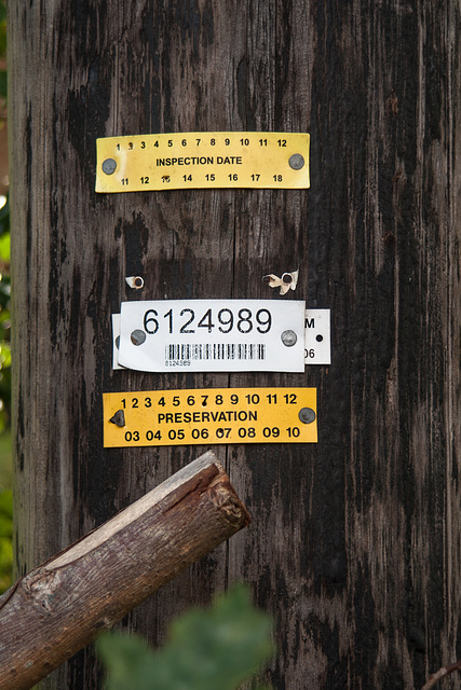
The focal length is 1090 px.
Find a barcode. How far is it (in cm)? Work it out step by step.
Position in the image: (215, 352)
Endpoints: (165, 352), (265, 350)
Size in pixels = sqrt((265 - 165)^2 + (352 - 350)^2) = 100 px
True size ≈ 4.7 cm
Distance = focal length * true size / size in pixels = 1090 * 4.7 / 100 = 51.2 cm
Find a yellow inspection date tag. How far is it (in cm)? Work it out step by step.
Position in the image: (202, 162)
Endpoints: (96, 164), (308, 157)
Size in pixels = sqrt((308 - 96)^2 + (164 - 157)^2) = 212 px
True size ≈ 10.0 cm
Distance = focal length * true size / size in pixels = 1090 * 10.0 / 212 = 51.4 cm
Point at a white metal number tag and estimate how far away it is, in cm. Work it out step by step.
Position in the image: (212, 334)
Endpoints: (121, 334), (302, 334)
Size in pixels = 302 - 121 = 181 px
True size ≈ 8.6 cm
Distance = focal length * true size / size in pixels = 1090 * 8.6 / 181 = 51.8 cm
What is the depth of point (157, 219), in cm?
51.9
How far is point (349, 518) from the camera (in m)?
0.509
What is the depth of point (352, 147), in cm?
51.8
